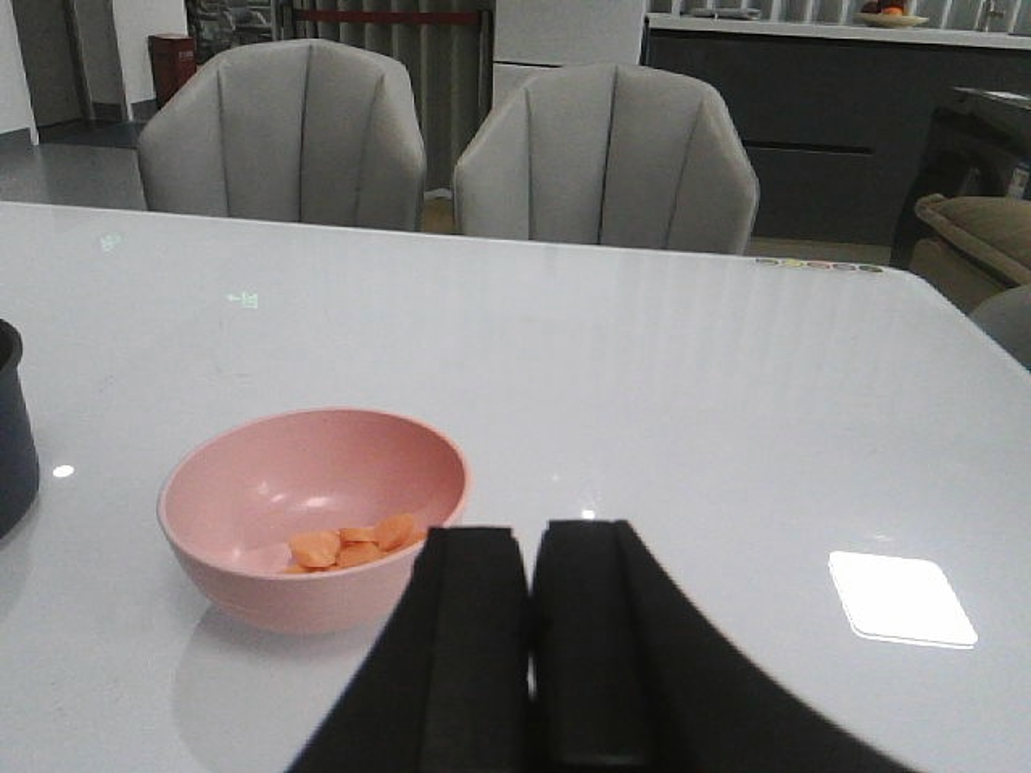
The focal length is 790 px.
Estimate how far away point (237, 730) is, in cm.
30.7
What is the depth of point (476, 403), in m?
0.558
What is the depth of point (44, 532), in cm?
40.8
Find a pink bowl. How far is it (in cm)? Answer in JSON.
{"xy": [331, 467], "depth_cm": 42.3}
